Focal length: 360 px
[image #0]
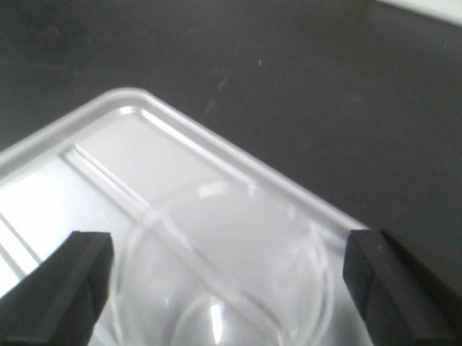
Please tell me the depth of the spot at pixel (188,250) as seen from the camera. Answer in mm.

141 mm

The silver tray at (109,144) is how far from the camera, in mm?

181 mm

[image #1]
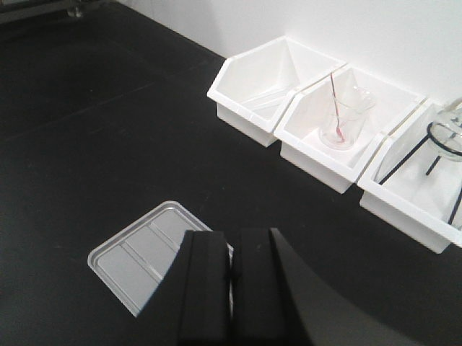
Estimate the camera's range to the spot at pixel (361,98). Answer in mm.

631 mm

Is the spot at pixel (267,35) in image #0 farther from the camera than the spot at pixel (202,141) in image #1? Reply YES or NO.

NO

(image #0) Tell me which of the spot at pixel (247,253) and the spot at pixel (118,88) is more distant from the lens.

the spot at pixel (118,88)

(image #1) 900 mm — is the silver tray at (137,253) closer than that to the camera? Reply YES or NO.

YES

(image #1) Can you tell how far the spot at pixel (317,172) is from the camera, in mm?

593 mm

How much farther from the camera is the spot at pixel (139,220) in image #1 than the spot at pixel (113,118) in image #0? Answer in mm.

301 mm

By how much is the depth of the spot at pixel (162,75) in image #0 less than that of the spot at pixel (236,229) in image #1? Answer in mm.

284 mm

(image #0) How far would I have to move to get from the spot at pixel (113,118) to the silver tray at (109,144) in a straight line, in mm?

19 mm

